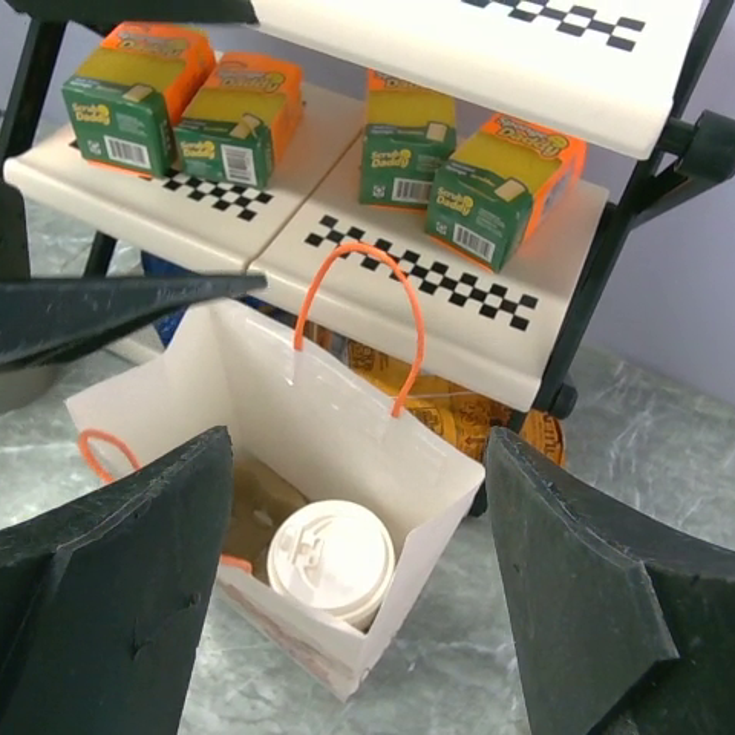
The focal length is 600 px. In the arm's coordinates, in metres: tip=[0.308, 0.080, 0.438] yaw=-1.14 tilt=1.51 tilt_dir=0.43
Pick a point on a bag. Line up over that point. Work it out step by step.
Bag: pixel (299, 414)
Going straight down, the gripper lands at: (336, 652)
Offset right in the picture ~ -0.035 m
Offset up in the picture ~ 0.152 m
Picture right, in the arm's axes = (cos(yaw), sin(yaw)) = (cos(-1.14), sin(-1.14)) = (0.418, -0.909)
Picture up, in the arm's axes = (-sin(yaw), cos(yaw)) = (0.909, 0.418)
Move = offset right * picture right + offset up * picture up = -0.035 * (0.418, -0.909) + 0.152 * (0.909, 0.418) = (0.124, 0.095) m
Target = tip + move = (0.308, 0.080) + (0.124, 0.095) = (0.432, 0.175) m
Length of the move = sqrt(0.124**2 + 0.095**2) = 0.156 m
Already lined up (within 0.02 m)? 0.156 >= 0.02, so no
